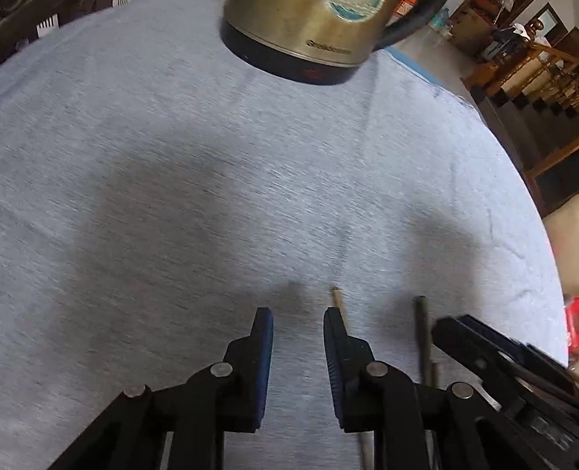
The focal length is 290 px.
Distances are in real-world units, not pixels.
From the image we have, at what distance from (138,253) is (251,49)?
214 mm

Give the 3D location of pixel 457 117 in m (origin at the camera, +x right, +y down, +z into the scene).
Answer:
(0.256, -0.183, 0.353)

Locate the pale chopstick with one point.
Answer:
(339, 302)

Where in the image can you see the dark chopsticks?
(422,333)

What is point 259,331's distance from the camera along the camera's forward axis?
0.320ft

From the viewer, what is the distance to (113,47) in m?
0.19

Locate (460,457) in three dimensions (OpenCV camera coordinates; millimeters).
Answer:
(37, 49, 39)

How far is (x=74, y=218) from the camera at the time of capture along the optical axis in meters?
0.14

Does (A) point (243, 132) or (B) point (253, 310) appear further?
(A) point (243, 132)

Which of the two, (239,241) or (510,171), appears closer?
(239,241)

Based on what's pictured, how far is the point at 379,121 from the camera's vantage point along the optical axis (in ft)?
0.87

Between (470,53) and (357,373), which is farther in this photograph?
(470,53)

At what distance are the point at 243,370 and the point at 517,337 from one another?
324 millimetres

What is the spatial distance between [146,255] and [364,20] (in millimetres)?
255

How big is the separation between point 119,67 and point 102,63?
0.86 inches

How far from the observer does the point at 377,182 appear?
227 millimetres

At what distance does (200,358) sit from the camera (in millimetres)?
135

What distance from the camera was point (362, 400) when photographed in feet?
0.21

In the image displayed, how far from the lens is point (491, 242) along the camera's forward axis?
265mm
